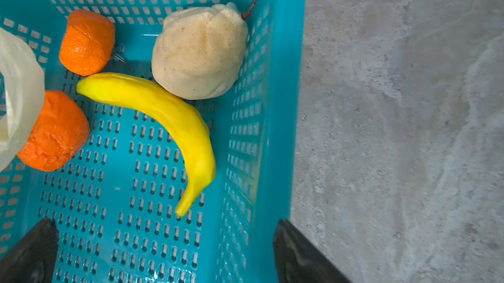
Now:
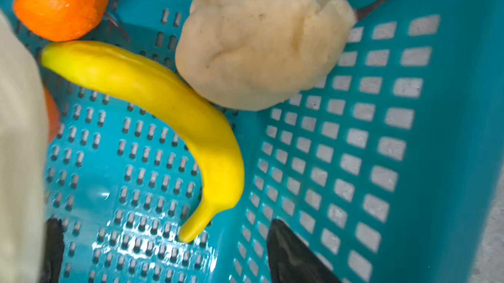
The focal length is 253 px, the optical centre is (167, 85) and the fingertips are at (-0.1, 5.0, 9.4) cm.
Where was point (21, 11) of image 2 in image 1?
[63, 58]
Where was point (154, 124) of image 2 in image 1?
[153, 127]
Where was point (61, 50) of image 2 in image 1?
[86, 80]
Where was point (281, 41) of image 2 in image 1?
[195, 41]
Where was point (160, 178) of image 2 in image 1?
[161, 168]
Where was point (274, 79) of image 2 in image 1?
[197, 65]
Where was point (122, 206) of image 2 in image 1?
[135, 194]
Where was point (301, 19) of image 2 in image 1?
[204, 25]
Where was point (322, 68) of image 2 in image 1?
[227, 52]
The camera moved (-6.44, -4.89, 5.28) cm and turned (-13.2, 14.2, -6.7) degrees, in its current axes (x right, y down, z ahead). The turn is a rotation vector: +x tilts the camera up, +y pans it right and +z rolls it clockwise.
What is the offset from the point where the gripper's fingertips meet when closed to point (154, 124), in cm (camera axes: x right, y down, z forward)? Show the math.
Same point in image 1: (153, 127)
Lens distortion: small
With the camera's turn undone = (153, 127) rotated by (13.2, -14.2, 6.7) degrees = (87, 63)
Shift in x = 87 - 154 = -67 px
Pixels from centre = 87 - 167 = -80 px
Depth = (focal length * move right - pixels from centre * move ahead) / shift = (253 * (-6.44) - (-80) * 5.28) / (-67) = (-1629.32 - (-422.4)) / (-67) = -1206.92 / (-67) = 18.0 cm
Right of the camera ≈ -0.9 cm
Down from the camera ≈ 2.6 cm
Offset = (right, down, depth) - fingertips = (-0.9, 2.6, 18.0) - (-0.1, 5.0, 9.4) = (-0.8, -2.4, 8.6) cm
Between the fingers? no
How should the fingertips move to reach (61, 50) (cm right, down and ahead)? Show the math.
Same point in image 1: (86, 80)
Lens distortion: small
With the camera's turn undone = (86, 80) rotated by (13.2, -14.2, 6.7) degrees = (9, 0)
Shift in x = 9 - 61 = -52 px
Pixels from centre = 9 - 167 = -158 px
Depth = (focal length * move right - pixels from centre * move ahead) / shift = (253 * (-6.44) - (-158) * 5.28) / (-52) = (-1629.32 - (-834.24)) / (-52) = -795.08 / (-52) = 15.3 cm
Right of the camera = (x - centre x) * depth / focal length = (61 - 167) * 15.3 / 253 = -6.4 cm
Down from the camera = (y - centre y) * depth / focal length = (50 - 85) * 15.3 / 253 = -2.1 cm
Offset = (right, down, depth) - fingertips = (-6.4, -2.1, 15.3) - (-0.1, 5.0, 9.4) = (-6.3, -7.1, 5.9) cm
Between the fingers? no
